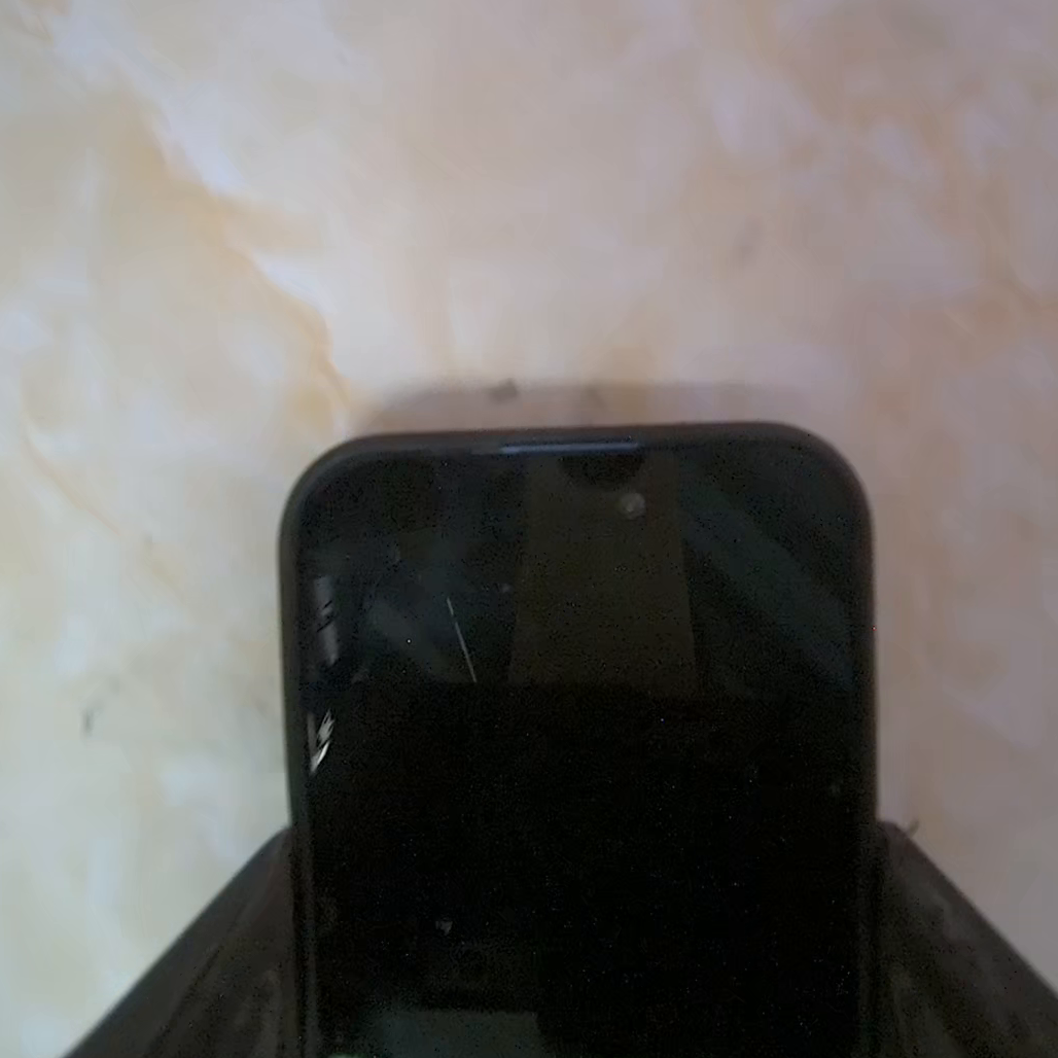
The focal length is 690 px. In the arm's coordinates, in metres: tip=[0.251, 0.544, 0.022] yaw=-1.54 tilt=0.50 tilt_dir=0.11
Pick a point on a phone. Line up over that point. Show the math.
Phone: pixel (583, 614)
Where the gripper would land: (576, 865)
Offset right in the picture ≈ 0.001 m
Offset up in the picture ≈ 0.033 m
Picture right, in the arm's axes = (cos(yaw), sin(yaw)) = (cos(-1.54), sin(-1.54)) = (0.031, -1.000)
Picture up, in the arm's axes = (-sin(yaw), cos(yaw)) = (1.000, 0.031)
Move = offset right × picture right + offset up × picture up = 0.001 × (0.031, -1.000) + 0.033 × (1.000, 0.031) = (0.033, 0.000) m
Goal = tip + move = (0.251, 0.544) + (0.033, 0.000) = (0.284, 0.544) m
Distance to move = √(0.033² + 0.000²) = 0.033 m
Lined up before moving (within 0.02 m)? 0.033 ≥ 0.02, so no
